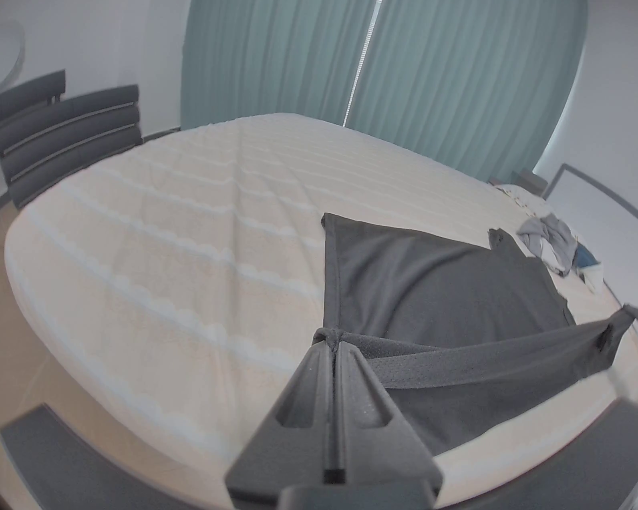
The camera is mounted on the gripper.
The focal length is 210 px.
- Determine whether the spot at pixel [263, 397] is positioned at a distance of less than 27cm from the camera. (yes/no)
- yes
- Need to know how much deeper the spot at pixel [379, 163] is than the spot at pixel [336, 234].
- Roughly 37.9cm farther from the camera.
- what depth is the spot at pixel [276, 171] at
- Roughly 40.5cm.
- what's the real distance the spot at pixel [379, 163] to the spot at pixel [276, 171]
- ~41.5cm
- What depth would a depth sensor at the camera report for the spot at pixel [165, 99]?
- The camera is 137.2cm from the spot at pixel [165, 99].
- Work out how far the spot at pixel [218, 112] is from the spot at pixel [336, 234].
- Estimated: 204.5cm.
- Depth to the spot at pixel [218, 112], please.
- 156.4cm, roughly.
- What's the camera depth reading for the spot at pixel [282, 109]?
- The depth is 144.1cm.
